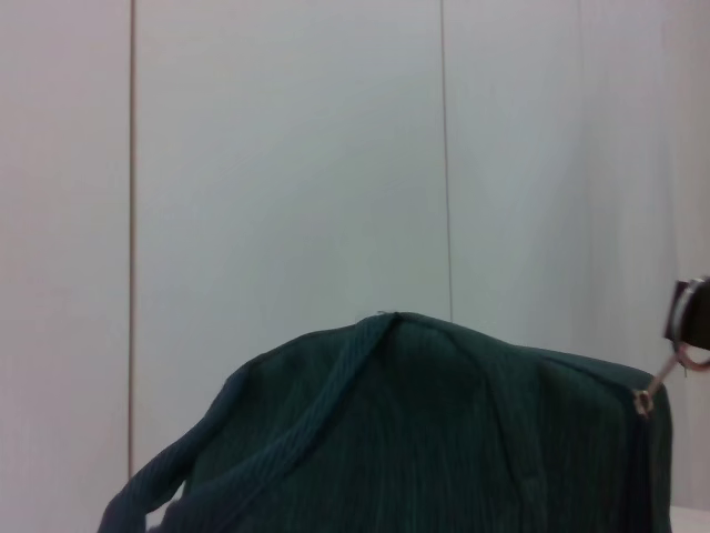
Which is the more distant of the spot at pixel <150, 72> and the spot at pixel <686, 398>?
the spot at pixel <686, 398>

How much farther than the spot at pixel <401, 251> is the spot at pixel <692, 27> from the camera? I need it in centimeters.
68.9 cm

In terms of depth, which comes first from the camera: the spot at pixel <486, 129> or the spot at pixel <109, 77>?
the spot at pixel <109, 77>

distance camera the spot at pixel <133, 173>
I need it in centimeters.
47.1 cm

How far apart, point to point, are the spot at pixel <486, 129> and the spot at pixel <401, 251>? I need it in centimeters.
21.9 cm

